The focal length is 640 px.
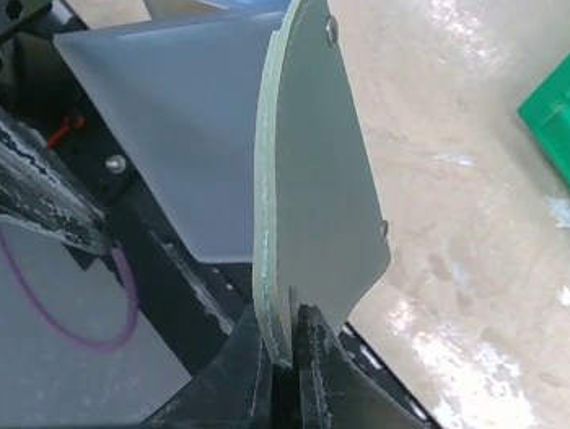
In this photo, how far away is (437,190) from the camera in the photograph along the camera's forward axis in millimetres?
387

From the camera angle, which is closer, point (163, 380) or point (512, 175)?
point (512, 175)

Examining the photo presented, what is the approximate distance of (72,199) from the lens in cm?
13.4

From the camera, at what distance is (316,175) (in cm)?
15.2

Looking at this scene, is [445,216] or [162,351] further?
[162,351]

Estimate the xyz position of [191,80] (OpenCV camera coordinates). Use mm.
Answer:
(-22, -32, 155)

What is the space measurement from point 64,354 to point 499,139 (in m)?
0.352

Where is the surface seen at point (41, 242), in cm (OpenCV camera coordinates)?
(-18.9, 2.2, 50.0)

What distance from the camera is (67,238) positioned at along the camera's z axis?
0.480ft

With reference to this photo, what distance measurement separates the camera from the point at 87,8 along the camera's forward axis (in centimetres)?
49.1

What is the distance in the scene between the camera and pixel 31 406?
50.4 cm

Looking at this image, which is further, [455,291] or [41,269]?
[41,269]

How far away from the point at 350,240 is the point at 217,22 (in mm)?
73

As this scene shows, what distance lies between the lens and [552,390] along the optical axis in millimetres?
359

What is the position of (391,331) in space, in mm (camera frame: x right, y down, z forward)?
(67, 73, 397)

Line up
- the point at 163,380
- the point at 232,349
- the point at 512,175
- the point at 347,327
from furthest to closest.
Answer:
the point at 163,380, the point at 347,327, the point at 512,175, the point at 232,349

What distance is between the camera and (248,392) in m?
0.091

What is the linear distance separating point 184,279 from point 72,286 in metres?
0.101

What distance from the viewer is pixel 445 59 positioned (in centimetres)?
38.5

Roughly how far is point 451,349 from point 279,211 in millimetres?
286

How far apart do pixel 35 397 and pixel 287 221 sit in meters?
0.442

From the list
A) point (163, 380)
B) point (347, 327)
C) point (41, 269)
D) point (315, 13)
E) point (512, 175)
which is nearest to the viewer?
point (315, 13)

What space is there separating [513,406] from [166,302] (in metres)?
0.240
